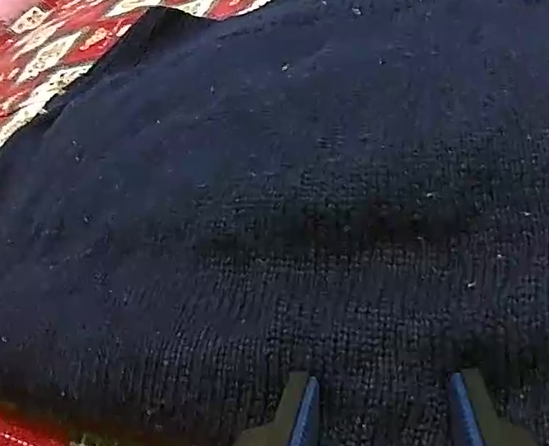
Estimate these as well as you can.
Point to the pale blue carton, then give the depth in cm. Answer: This image doesn't seem to have a pale blue carton in it.
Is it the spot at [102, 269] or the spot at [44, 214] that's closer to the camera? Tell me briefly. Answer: Pretty sure it's the spot at [102, 269].
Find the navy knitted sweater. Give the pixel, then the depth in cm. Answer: [441, 182], 14.1 centimeters
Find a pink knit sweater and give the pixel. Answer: The camera can't see the pink knit sweater from here.
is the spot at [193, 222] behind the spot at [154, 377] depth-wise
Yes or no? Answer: Yes
